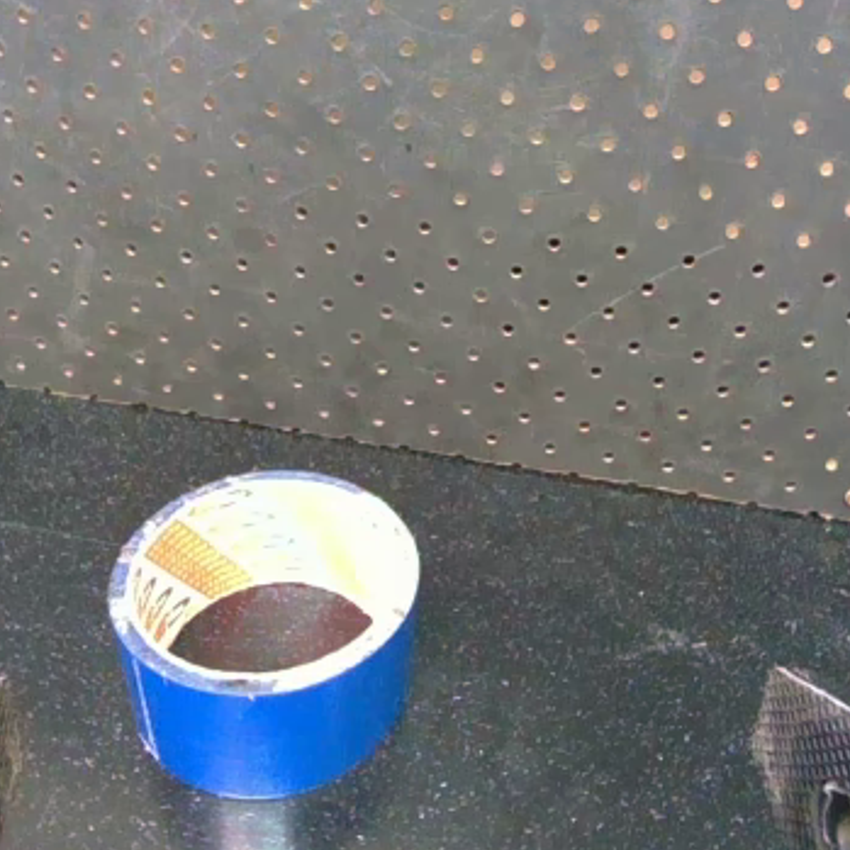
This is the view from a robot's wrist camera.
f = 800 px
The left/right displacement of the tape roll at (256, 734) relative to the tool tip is 1.4 inches left.
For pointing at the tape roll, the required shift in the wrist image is down.
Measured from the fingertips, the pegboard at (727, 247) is 9.9 inches away.
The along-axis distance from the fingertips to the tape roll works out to 2.9 inches.
